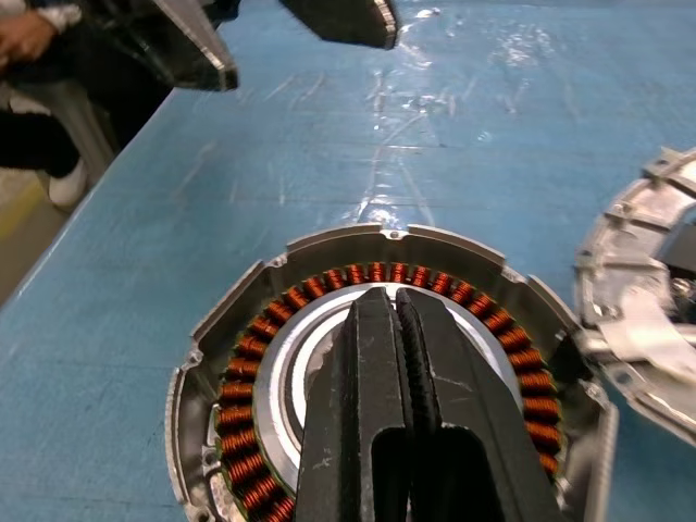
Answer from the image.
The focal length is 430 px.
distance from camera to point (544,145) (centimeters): 21.8
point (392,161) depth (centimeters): 20.9
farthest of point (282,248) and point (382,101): point (382,101)
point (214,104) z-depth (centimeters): 25.3
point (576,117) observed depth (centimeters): 23.6
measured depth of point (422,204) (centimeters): 18.6
